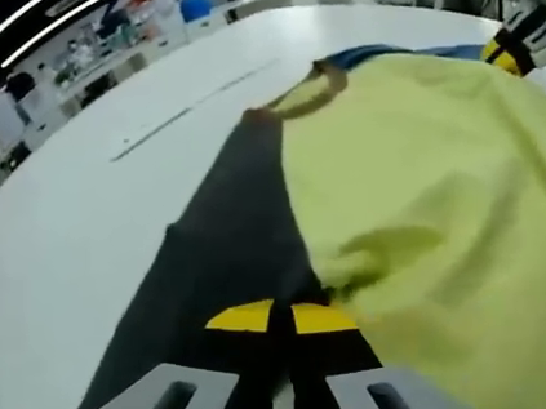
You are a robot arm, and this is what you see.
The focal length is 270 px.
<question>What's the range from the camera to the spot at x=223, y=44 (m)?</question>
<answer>0.604 m from the camera.</answer>
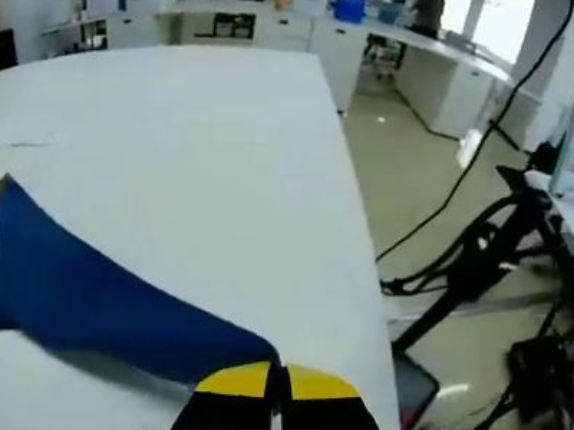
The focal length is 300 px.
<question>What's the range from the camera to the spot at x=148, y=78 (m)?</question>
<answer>0.586 m from the camera.</answer>
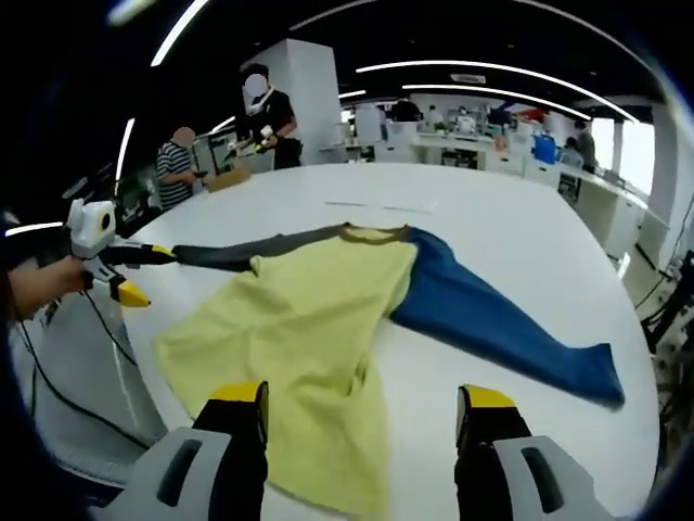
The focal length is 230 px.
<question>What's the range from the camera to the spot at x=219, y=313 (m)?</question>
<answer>0.285 m from the camera.</answer>
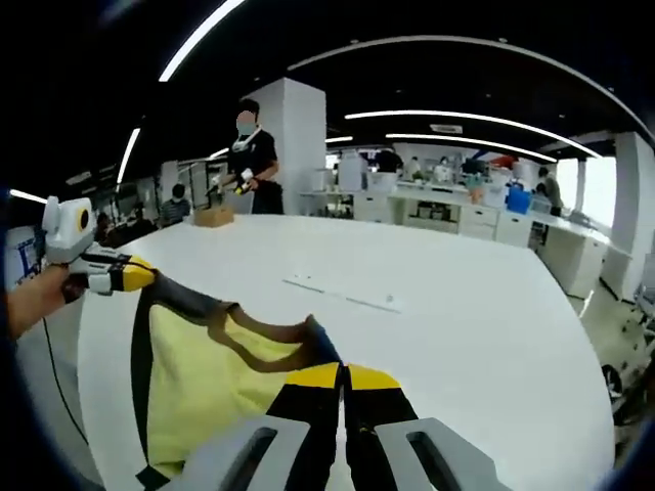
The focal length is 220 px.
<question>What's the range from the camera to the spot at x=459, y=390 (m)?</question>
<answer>0.213 m from the camera.</answer>
